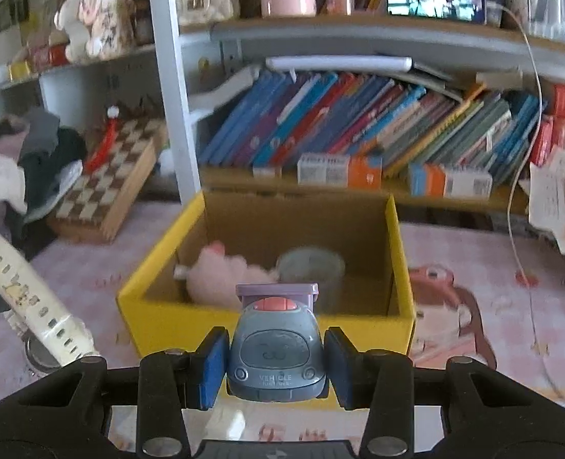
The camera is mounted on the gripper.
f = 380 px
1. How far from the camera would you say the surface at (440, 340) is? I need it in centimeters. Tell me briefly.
Somewhere near 38.3 centimeters.
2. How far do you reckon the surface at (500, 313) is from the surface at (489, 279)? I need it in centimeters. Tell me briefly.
Approximately 7.1 centimeters.
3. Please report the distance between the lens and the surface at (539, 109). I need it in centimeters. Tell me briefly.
Roughly 53.5 centimeters.
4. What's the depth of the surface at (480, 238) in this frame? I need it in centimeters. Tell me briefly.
55.8 centimeters or so.
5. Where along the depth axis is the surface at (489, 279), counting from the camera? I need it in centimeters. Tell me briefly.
Looks like 46.9 centimeters.
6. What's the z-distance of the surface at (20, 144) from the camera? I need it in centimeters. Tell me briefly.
Roughly 62.6 centimeters.
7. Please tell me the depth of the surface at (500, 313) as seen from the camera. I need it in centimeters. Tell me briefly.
Depth: 40.9 centimeters.
